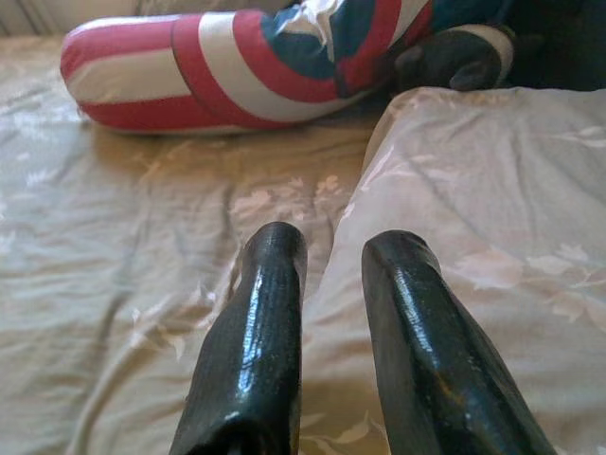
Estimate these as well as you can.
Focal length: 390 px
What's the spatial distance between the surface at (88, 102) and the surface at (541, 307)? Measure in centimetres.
73.7 centimeters

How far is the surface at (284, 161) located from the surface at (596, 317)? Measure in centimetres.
49.5 centimeters

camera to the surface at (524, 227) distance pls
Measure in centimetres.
36.9 centimeters

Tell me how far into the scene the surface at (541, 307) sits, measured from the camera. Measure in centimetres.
29.5 centimeters

